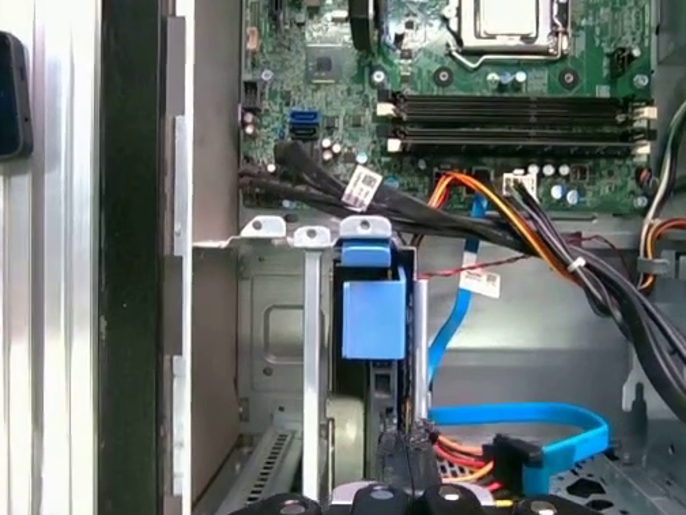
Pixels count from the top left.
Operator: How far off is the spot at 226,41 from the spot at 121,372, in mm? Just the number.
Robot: 199
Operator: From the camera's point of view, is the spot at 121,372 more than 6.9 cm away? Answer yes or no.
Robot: Yes
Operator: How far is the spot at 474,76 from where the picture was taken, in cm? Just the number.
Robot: 31.5
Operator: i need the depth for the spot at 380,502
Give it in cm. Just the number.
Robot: 12.4
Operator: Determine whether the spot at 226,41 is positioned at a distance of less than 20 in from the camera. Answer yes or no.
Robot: Yes
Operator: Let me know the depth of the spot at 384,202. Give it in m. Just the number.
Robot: 0.253
